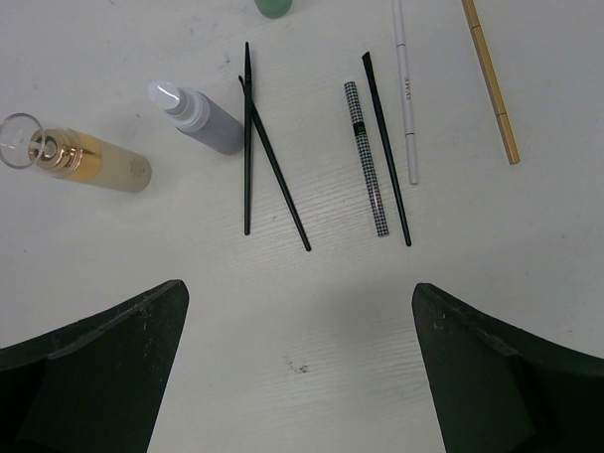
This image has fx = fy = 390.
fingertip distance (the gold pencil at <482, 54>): 27 cm
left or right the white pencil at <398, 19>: Right
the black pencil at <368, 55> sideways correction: Right by 5 cm
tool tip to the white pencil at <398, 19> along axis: 26 cm
